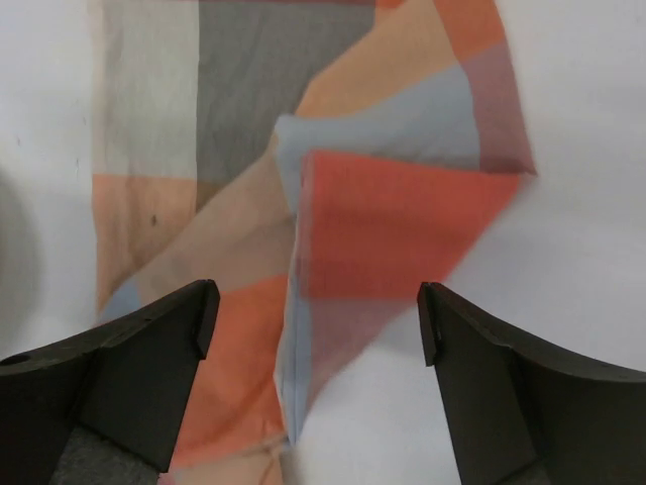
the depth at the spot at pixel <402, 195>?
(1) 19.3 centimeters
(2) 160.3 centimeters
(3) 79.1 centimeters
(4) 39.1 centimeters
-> (1) 19.3 centimeters
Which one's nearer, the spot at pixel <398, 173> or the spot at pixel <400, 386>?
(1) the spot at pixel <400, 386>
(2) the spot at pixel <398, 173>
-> (2) the spot at pixel <398, 173>
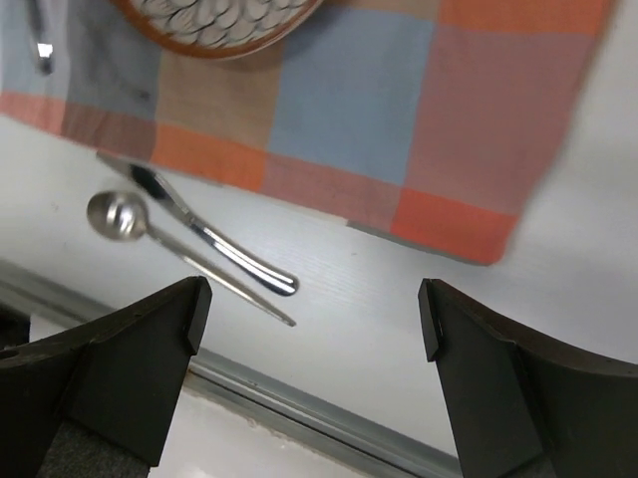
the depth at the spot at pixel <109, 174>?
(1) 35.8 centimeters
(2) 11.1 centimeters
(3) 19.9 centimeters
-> (1) 35.8 centimeters
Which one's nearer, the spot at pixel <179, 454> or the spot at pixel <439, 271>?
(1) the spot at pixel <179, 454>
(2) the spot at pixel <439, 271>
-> (2) the spot at pixel <439, 271>
